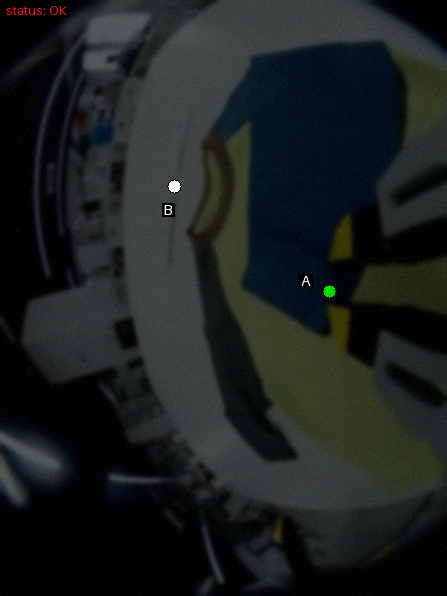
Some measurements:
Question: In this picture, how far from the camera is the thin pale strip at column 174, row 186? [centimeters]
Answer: 27

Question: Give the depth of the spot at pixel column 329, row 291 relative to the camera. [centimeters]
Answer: 12

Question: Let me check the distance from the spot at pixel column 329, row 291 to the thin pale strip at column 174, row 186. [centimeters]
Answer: 27

